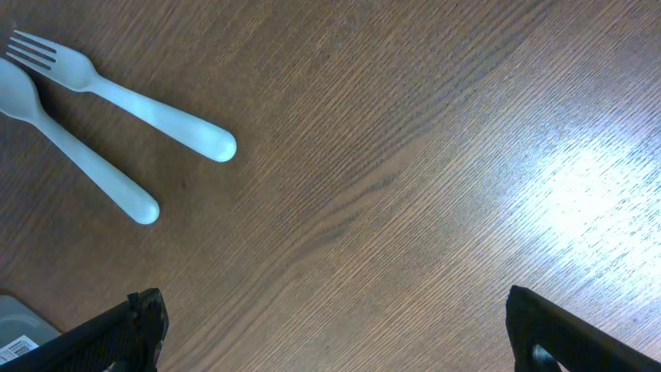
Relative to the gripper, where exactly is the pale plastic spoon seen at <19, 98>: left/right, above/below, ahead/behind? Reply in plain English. The displacement from the fingertips to the pale plastic spoon seen at <19, 98> in the end-effector frame is 8.4 inches left, 1.2 inches up and 6.2 inches forward.
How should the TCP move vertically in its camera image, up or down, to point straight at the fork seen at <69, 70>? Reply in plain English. For the fingers to point right at the fork seen at <69, 70>, the wrist-cam view says move up.
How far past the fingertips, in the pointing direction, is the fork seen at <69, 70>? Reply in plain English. The approach depth from the fingertips to the fork seen at <69, 70> is about 6.4 inches.
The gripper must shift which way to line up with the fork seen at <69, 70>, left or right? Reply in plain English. With the gripper as reference, the fork seen at <69, 70> sits to the left.
